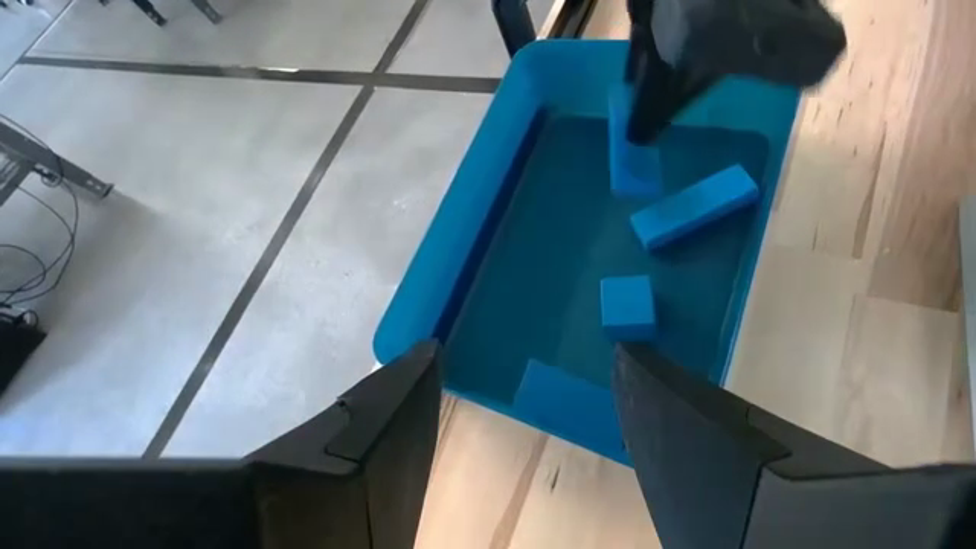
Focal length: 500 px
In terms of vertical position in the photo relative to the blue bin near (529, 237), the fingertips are further down.
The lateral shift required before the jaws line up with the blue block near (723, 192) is 133 mm right.
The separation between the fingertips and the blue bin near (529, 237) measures 256 mm.
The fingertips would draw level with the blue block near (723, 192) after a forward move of 208 mm.
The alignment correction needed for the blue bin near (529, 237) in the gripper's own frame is 17 mm right and 39 mm down.
